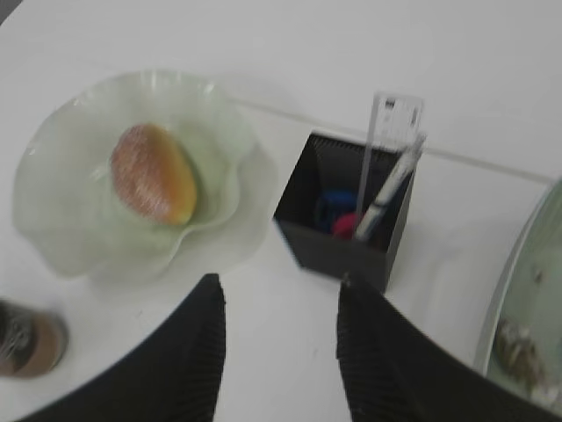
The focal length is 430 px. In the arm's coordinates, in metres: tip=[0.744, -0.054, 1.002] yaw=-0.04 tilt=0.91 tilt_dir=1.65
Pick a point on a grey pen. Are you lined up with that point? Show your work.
Grey pen: at (405, 166)
Where the gripper would land if lowered straight down: (322, 365)
Error right in the picture: about 0.061 m
Error up in the picture: about 0.098 m
Picture right, in the arm's axes = (cos(yaw), sin(yaw)) = (cos(-0.04), sin(-0.04)) = (0.999, -0.040)
Picture up, in the arm's axes = (-sin(yaw), cos(yaw)) = (0.040, 0.999)
Move = error right * picture right + error up * picture up = 0.061 * (0.999, -0.040) + 0.098 * (0.040, 0.999) = (0.065, 0.095) m
Goal = tip + move = (0.744, -0.054) + (0.065, 0.095) = (0.809, 0.041) m
Distance to move = sqrt(0.065^2 + 0.095^2) = 0.115 m
Lined up (within 0.02 m)? 0.115 >= 0.02, so no
